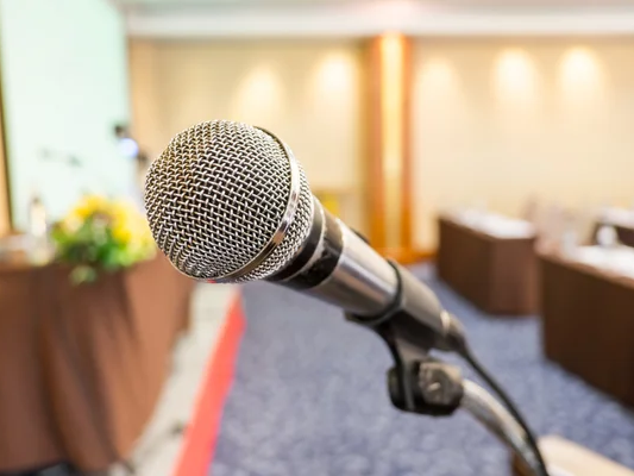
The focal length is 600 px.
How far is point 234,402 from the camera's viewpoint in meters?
3.12

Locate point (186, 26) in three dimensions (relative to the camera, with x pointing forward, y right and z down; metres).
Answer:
(6.64, -1.44, -2.32)

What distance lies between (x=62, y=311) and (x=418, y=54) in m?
5.96

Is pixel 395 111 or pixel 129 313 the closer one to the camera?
pixel 129 313

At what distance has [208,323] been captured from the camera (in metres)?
4.04

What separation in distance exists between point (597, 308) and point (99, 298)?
8.03 feet

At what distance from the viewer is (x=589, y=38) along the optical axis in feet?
23.2

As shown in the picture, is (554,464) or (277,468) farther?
(277,468)

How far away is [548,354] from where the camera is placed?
359cm

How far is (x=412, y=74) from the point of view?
23.3 feet

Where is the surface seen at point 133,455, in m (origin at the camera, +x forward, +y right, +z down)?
(2.26, -0.68, 0.81)

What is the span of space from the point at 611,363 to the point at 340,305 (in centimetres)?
290

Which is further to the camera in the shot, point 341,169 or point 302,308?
point 341,169

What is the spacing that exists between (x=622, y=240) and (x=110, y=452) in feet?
14.9

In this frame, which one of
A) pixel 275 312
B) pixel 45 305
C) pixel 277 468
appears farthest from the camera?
pixel 275 312

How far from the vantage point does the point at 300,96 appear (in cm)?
714

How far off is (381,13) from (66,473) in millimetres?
5780

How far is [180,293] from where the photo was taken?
3.49 metres

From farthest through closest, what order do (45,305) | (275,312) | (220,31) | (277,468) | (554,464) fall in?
(220,31) → (275,312) → (277,468) → (45,305) → (554,464)

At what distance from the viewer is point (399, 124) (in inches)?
272

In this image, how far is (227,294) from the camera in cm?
471

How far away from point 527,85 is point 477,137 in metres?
0.85

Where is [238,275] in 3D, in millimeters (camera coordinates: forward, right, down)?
(465, -60, 29)
